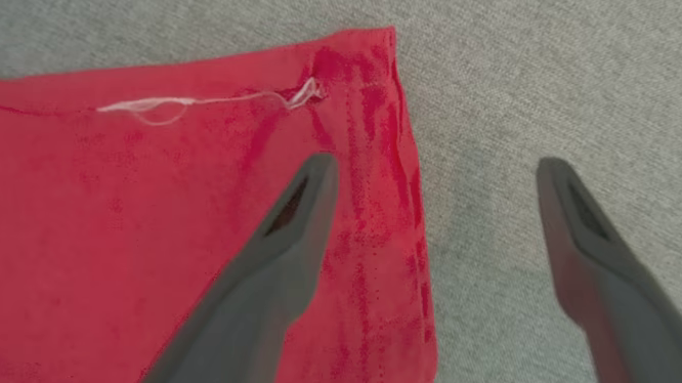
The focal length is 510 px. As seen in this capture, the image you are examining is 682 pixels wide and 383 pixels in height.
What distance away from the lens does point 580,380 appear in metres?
0.169

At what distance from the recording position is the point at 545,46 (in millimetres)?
152

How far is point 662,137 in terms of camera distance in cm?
15.5

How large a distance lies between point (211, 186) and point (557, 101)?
0.111 metres

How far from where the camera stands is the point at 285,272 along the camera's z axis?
8.1 cm

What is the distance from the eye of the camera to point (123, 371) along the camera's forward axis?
16.4 centimetres

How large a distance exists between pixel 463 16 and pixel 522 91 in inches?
1.21

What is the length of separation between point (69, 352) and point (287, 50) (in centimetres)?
10.9

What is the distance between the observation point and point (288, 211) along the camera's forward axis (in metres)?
0.091

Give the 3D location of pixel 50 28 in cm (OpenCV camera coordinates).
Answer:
(-8.6, -4.9, 15.7)

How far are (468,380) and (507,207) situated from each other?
0.192ft

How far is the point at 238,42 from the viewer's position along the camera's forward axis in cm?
15.5

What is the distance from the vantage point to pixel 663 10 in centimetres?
15.0

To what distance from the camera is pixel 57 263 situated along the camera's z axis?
0.164 metres

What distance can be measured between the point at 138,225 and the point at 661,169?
0.548 feet

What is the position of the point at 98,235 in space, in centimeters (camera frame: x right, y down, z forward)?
(-7.1, 1.2, 16.2)

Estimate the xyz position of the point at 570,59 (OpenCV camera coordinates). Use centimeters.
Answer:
(7.4, -4.2, 15.2)

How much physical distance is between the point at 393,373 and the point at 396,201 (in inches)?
2.14
